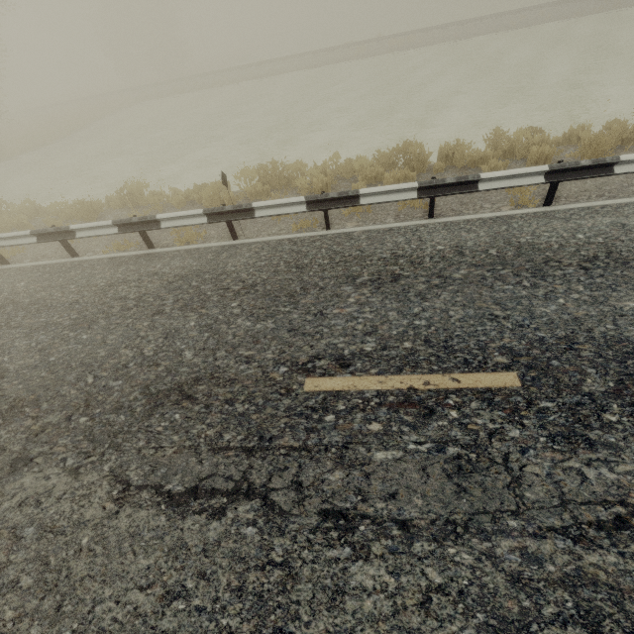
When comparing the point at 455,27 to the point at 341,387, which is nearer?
the point at 341,387

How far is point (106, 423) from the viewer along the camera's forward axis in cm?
367

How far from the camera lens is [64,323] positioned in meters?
5.28

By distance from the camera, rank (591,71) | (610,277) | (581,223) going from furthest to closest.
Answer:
1. (591,71)
2. (581,223)
3. (610,277)

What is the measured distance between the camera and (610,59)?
15430 mm

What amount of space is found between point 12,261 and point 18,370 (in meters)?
5.43

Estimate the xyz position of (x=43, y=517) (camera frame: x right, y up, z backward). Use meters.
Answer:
(-2.61, -1.91, -3.03)

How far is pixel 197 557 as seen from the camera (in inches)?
102

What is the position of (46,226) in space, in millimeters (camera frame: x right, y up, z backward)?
(-8220, 2750, -9617)

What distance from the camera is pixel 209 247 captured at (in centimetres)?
660

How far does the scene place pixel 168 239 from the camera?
7.57 meters

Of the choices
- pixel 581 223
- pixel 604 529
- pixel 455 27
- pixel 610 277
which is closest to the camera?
pixel 604 529

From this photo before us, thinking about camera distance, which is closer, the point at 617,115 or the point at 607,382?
the point at 607,382

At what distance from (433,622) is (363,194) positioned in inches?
214

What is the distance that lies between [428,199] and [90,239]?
8.51m

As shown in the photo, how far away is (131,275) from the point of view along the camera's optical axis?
6.16 meters

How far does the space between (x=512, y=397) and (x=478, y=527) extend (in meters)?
1.26

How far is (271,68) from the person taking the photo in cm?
2941

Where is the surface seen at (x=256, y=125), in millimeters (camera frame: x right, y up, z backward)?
(-3354, 10554, -17453)

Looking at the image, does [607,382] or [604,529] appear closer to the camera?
[604,529]
